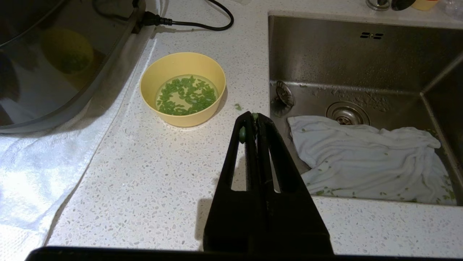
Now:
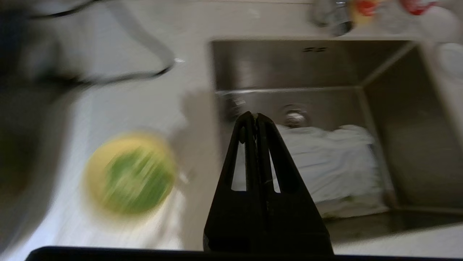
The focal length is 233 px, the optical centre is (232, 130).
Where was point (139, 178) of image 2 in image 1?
[187, 100]
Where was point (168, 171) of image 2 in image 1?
[215, 93]
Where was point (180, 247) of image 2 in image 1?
[213, 171]
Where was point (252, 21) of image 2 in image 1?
[310, 3]
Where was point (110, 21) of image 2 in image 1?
out of view
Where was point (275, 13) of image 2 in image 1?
out of view
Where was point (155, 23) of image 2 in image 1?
out of view
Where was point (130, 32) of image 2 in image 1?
out of view
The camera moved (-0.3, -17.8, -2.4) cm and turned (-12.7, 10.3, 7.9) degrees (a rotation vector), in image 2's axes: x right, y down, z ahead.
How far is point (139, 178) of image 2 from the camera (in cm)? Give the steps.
Same point in image 1: (187, 100)
Lens distortion: small
Corrected for the turn = (187, 100) rotated by (12.7, -10.3, -7.9) degrees = (130, 52)
Disparity in y = 52 - 178 = -126 px
Pixels from centre = 52 - 130 = -78 px
Depth = (focal length * move down - pixels from centre * move ahead) / disparity = (233 * (-17.8) - (-78) * (-2.4)) / (-126) = (-4147.4 - 187.2) / (-126) = -4334.6 / (-126) = 34.4 cm
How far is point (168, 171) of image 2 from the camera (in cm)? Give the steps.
Same point in image 1: (215, 93)
Lens distortion: small
Corrected for the turn = (215, 93) rotated by (12.7, -10.3, -7.9) degrees = (160, 41)
Disparity in y = 41 - 171 = -130 px
Pixels from centre = 41 - 130 = -89 px
Depth = (focal length * move down - pixels from centre * move ahead) / disparity = (233 * (-17.8) - (-89) * (-2.4)) / (-130) = (-4147.4 - 213.6) / (-130) = -4361 / (-130) = 33.5 cm
